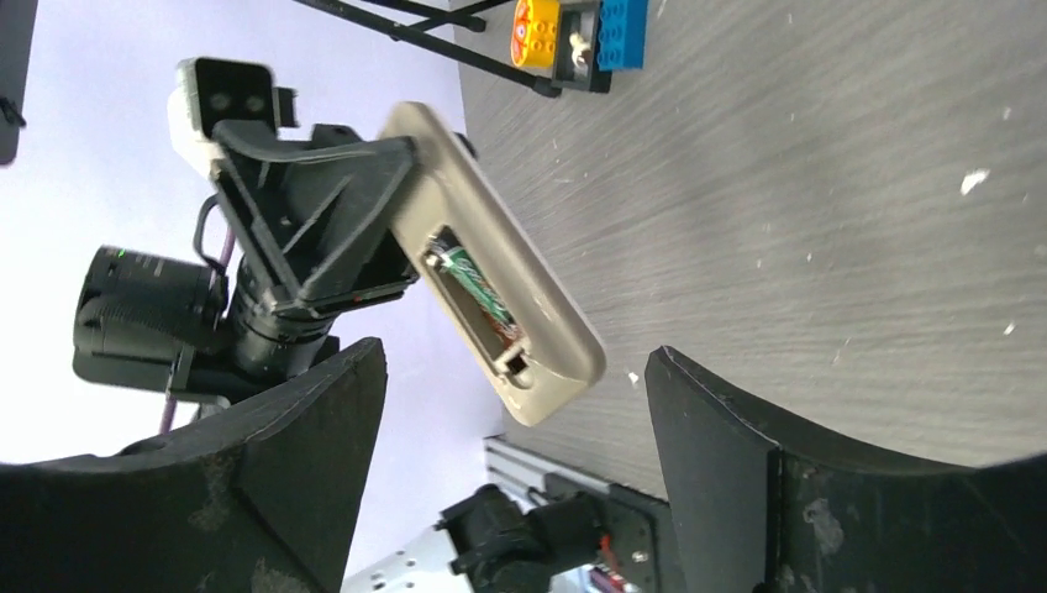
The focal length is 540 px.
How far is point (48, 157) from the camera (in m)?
0.627
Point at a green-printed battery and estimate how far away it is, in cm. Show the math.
Pixel: (459, 266)
Edge pixels: (436, 237), (513, 341)
Span in pixels = sqrt((513 - 436)**2 + (341 - 237)**2) = 129 px
Actual span ~ 4.8 cm
Distance = focal length * actual span / span in pixels = 540 * 4.8 / 129 = 20.1 cm
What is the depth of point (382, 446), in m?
0.757
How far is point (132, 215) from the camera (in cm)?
65.7
